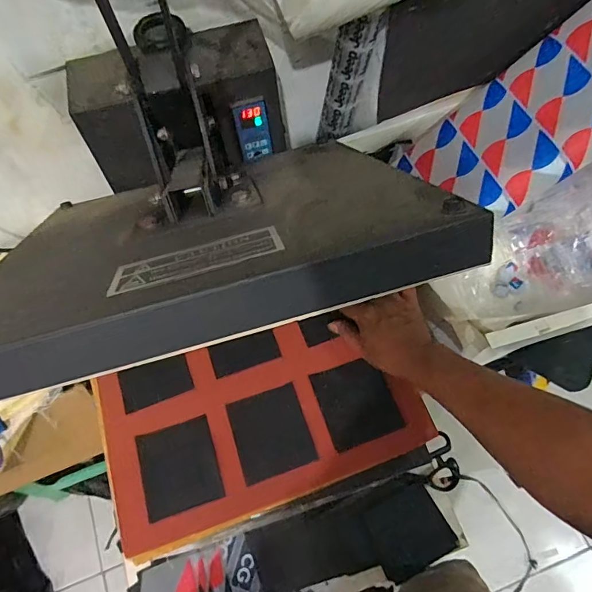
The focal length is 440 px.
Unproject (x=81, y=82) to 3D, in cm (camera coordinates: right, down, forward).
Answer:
(-26.7, -26.6, 54.2)

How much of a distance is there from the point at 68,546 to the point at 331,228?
1.289m

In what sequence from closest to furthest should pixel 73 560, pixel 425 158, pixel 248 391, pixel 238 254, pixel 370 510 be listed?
pixel 238 254 → pixel 248 391 → pixel 370 510 → pixel 425 158 → pixel 73 560

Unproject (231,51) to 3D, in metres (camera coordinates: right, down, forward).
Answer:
(-0.084, -0.317, 0.567)

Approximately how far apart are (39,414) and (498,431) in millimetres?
665

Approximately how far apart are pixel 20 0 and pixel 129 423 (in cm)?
53.2

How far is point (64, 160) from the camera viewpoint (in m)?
0.718

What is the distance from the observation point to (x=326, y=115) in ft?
2.453

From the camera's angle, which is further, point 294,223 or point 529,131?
point 529,131

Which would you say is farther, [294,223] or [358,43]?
[358,43]

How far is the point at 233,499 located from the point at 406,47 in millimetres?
694

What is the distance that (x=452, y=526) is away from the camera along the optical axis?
609mm

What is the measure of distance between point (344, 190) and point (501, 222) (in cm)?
43.8

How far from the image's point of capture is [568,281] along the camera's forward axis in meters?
0.681

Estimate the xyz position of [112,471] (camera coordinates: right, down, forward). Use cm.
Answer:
(-22.0, 21.0, 52.2)

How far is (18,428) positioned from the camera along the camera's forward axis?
2.188ft

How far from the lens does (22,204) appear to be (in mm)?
749

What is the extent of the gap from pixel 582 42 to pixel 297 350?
1.823 ft

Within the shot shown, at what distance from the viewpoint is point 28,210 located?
76.3 centimetres

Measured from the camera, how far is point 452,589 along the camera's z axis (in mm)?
714

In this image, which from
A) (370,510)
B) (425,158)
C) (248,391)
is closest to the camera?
(248,391)

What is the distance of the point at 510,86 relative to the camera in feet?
2.071

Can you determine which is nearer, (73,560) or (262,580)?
(262,580)
